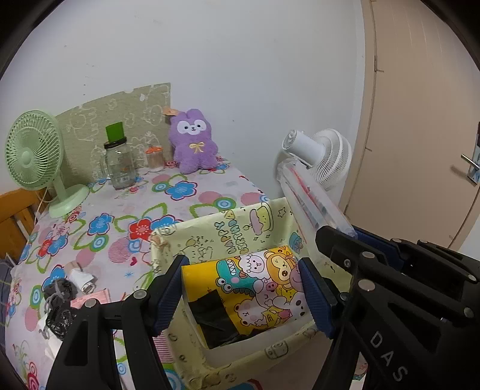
If I'm looking through this camera, how far away is the pale yellow fabric box at [216, 231]?
~0.208m

Which has the lower depth value, the spot at pixel [135, 306] or the purple plush bunny at [193, 141]?
The spot at pixel [135, 306]

Along the viewing direction, how far away is the green lid at [115, 132]?
~0.373m

which one is more distant the spot at pixel [162, 265] or the yellow cartoon-print soft pack at [248, 291]
The spot at pixel [162, 265]

Which is at a greater distance from the camera, the small jar at [154, 158] or the spot at pixel [269, 227]?
The small jar at [154, 158]

Which one's further back, the spot at pixel [209, 61] or the spot at pixel [166, 59]?
The spot at pixel [209, 61]

Not the pixel distance, the real one: how far is the purple plush bunny at [193, 141] from the spot at pixel [324, 344]?
~0.550m

